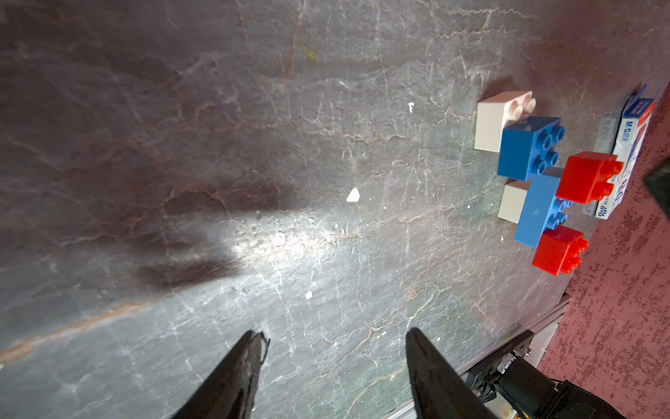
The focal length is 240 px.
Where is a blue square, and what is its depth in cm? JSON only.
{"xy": [531, 137], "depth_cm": 14.8}
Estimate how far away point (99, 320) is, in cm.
9.4
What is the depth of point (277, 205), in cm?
11.7
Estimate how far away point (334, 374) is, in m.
0.186
